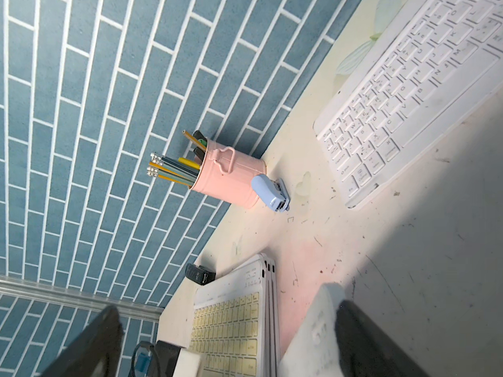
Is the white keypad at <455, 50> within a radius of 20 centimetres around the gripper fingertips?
no
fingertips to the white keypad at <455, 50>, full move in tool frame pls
19.1 centimetres to the right, 6.6 centimetres up and 17.5 centimetres forward
